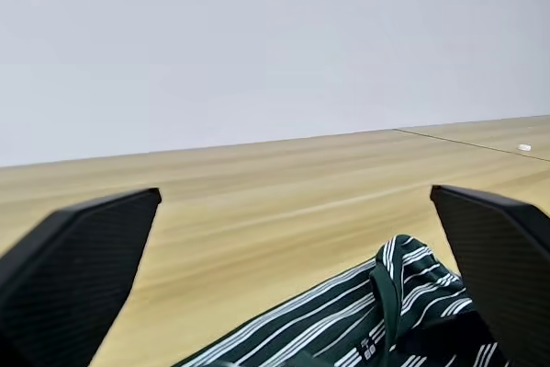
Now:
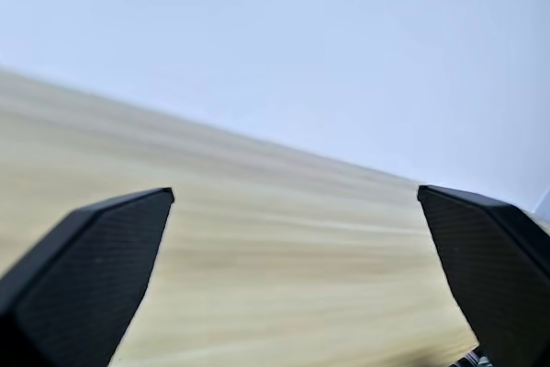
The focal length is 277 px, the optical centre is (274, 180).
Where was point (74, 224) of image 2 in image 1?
on the gripper
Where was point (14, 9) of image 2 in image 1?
out of view
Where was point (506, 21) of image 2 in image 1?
out of view
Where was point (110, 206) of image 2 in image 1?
on the gripper
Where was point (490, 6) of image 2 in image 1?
out of view
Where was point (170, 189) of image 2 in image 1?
on the gripper
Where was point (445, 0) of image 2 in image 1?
out of view
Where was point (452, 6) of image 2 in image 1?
out of view
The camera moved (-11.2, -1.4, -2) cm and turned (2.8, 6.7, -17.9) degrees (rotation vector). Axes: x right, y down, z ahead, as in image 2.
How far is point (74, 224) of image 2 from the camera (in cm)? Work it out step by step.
In image 1: it moves with the camera, so can't triangulate
Depth ≈ 6.0 cm
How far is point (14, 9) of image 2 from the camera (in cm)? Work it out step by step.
In image 1: out of view, so can't triangulate
Depth ≈ 40.7 cm
